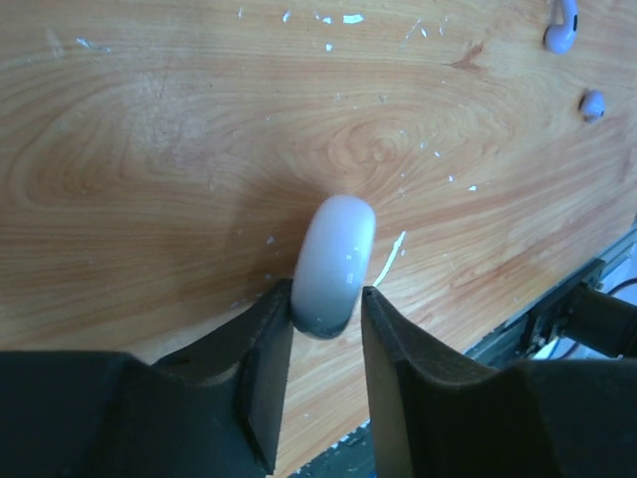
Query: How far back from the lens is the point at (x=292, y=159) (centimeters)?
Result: 13.2 centimeters
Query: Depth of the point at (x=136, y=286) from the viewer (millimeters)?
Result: 112 millimeters
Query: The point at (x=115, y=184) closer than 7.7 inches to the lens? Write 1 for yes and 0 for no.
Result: 1
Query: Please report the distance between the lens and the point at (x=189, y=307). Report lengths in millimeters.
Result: 126 millimeters
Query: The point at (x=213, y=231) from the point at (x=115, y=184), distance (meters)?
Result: 0.032 meters
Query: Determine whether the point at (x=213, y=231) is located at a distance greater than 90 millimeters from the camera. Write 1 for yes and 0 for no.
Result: 1
